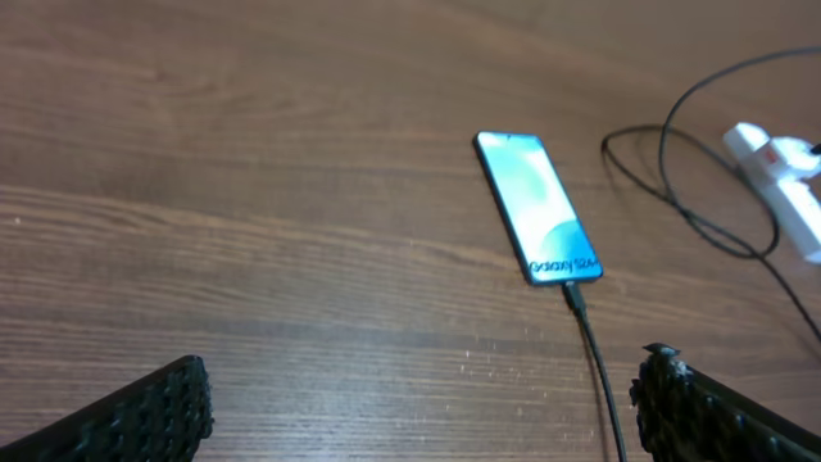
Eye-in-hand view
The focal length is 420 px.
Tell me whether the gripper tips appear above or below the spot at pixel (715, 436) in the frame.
Above.
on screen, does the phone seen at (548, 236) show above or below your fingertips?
Above.
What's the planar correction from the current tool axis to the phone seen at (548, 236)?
Right by 4.5 in, down by 3.4 in.
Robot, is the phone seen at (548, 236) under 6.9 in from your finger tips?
No.
